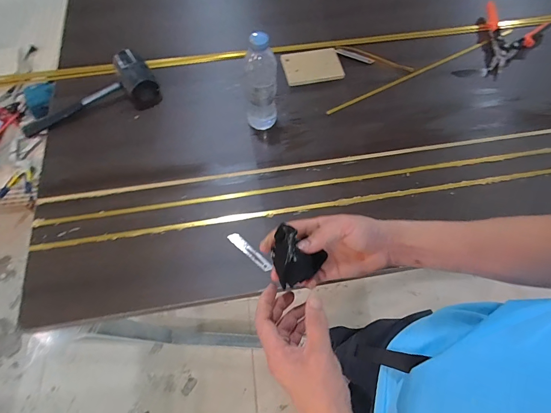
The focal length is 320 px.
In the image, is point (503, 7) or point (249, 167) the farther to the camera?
point (503, 7)

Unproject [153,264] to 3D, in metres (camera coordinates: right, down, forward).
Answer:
(-0.227, 0.108, 0.604)

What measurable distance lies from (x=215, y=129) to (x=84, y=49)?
0.530m

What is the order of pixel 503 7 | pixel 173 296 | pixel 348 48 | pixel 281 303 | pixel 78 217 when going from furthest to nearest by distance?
pixel 503 7 > pixel 348 48 > pixel 78 217 > pixel 173 296 > pixel 281 303

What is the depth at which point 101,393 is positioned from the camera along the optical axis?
124.7 centimetres

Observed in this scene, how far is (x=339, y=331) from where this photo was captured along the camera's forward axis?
42.81 inches

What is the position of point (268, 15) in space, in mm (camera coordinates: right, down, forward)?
(-20, -567, 960)

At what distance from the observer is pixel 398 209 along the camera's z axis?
0.655 m

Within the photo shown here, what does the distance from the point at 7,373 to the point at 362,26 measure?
1802 millimetres

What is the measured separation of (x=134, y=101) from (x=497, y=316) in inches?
30.73

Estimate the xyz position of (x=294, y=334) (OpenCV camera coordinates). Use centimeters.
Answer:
(2.5, 16.5, 41.8)

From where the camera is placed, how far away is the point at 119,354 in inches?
50.67

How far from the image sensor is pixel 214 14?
3.216 feet

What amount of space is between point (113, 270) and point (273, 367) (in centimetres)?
38.7

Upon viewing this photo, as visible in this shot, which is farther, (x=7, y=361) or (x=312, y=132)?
(x=7, y=361)

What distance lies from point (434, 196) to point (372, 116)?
0.231m

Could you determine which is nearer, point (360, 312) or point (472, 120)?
point (472, 120)

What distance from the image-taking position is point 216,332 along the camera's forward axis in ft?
4.295

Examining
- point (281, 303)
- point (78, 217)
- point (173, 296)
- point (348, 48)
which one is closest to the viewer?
point (281, 303)

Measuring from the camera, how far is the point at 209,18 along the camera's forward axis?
986 mm

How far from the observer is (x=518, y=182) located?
2.240 feet

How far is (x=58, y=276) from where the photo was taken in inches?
22.72

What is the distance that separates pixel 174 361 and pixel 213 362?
0.153 meters
